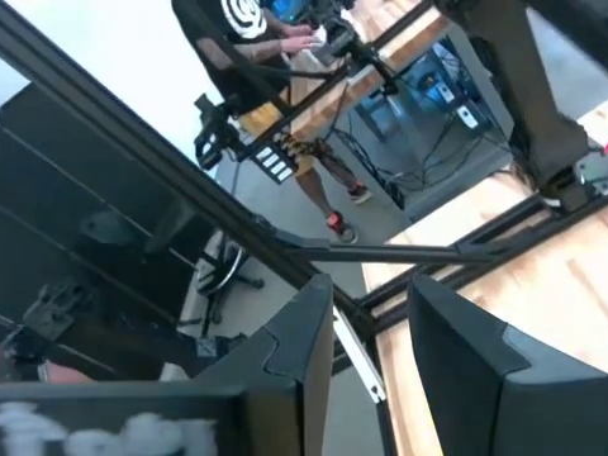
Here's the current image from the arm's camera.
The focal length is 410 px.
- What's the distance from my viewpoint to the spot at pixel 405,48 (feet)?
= 4.4
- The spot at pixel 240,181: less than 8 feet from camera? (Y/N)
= N
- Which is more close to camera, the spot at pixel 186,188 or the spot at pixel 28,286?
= spot at pixel 186,188
